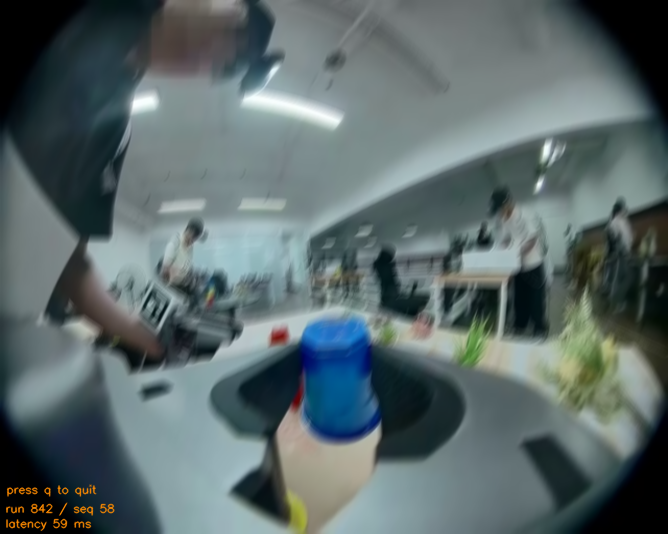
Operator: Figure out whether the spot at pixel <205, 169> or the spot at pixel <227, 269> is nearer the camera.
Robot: spot at pixel <205, 169>
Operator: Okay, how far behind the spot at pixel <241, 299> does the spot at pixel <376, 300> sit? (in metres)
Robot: 1.86
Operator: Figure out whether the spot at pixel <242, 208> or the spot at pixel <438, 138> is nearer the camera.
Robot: spot at pixel <438, 138>
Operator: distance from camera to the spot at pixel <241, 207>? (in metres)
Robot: 4.59
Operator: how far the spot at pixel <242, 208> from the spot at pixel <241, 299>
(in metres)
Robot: 4.22
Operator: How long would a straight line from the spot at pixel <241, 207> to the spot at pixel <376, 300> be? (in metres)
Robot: 4.98
